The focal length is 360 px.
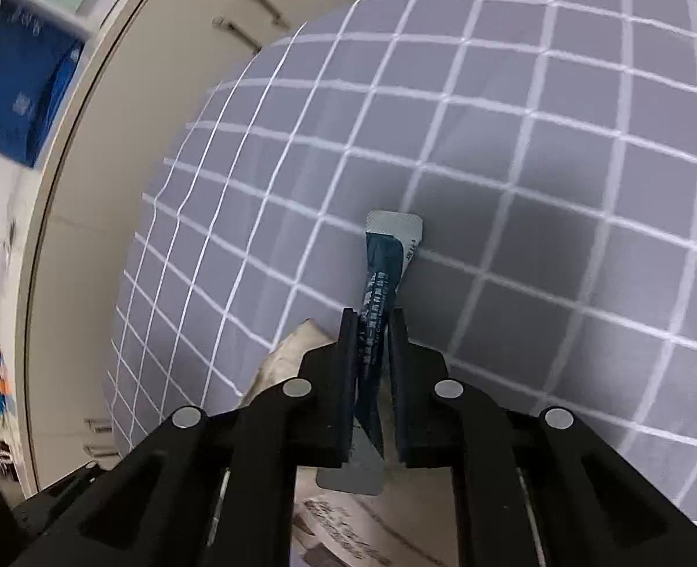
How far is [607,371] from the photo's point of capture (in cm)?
9.8

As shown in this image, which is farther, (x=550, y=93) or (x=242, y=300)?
(x=242, y=300)

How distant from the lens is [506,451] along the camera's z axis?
62 mm

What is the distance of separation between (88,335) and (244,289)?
1.461 feet

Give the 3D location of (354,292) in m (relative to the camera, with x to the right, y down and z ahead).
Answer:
(0.003, 0.004, 0.151)

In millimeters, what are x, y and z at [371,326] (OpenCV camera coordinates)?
(8, 15, 122)

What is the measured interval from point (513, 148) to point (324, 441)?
0.395 feet

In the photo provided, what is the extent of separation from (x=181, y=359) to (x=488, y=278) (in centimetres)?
18.7

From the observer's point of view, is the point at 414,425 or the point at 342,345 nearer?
the point at 414,425

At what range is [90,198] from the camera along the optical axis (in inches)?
14.85

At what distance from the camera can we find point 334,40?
0.564 ft

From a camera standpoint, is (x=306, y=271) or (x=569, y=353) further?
(x=306, y=271)

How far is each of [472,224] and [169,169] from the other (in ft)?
0.745

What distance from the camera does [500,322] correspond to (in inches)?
4.73

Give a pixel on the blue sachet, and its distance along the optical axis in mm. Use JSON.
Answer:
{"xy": [384, 273], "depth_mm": 129}

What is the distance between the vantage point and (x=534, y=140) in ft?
0.382

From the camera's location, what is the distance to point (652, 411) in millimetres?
87

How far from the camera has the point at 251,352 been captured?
0.583 feet
